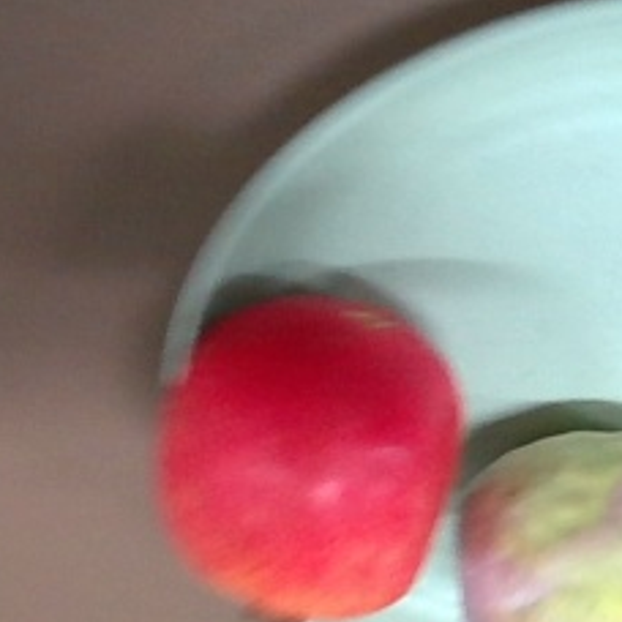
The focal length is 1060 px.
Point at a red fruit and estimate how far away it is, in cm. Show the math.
Pixel: (312, 416)
Endpoints: (311, 295), (311, 617)
Size in the image = 617 − 295 = 322 px
Physical size ≈ 7.9 cm
Distance from the camera = focal length × physical size / size in the image = 1060 × 7.9 / 322 = 26.0 cm
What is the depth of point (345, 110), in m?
0.245
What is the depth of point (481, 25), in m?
0.243
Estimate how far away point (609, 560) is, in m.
0.254
